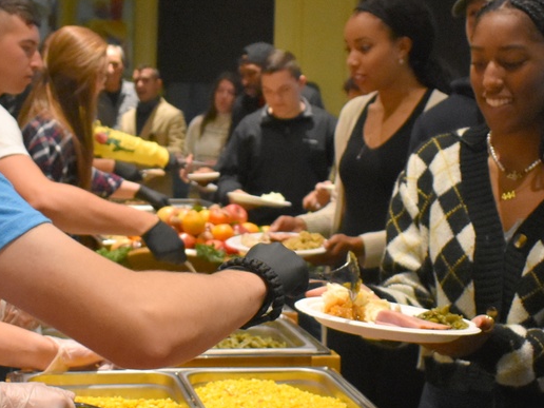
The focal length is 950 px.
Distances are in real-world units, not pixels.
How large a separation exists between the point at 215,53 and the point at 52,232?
9.15 m

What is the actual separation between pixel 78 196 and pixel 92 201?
0.21 ft

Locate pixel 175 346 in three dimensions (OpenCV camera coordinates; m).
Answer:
(-0.11, 0.16, 1.06)

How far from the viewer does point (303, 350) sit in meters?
2.47

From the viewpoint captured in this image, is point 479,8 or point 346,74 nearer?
point 479,8

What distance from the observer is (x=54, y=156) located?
3.17m

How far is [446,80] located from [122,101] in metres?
5.29

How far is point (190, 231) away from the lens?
3676 mm

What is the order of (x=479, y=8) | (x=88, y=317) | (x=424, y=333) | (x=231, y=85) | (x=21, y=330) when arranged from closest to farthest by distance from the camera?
(x=88, y=317)
(x=424, y=333)
(x=21, y=330)
(x=479, y=8)
(x=231, y=85)

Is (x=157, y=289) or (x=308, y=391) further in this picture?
(x=308, y=391)

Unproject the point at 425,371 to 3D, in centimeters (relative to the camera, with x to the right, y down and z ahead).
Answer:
(32, 35, 206)

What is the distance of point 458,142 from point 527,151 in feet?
0.51

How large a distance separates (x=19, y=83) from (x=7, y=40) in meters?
0.15

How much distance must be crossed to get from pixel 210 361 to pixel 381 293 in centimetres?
54

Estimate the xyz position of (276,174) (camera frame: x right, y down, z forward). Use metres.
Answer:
(0.02, -0.15, 4.82)

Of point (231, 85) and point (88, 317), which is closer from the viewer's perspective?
point (88, 317)

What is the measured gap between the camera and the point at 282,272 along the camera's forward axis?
1285mm

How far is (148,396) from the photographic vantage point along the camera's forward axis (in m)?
2.28

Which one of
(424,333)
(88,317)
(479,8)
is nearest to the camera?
(88,317)

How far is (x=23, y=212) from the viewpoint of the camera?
3.07ft

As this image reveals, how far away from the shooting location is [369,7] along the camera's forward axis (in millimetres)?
3261

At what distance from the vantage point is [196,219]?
144 inches

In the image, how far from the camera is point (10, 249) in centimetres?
92
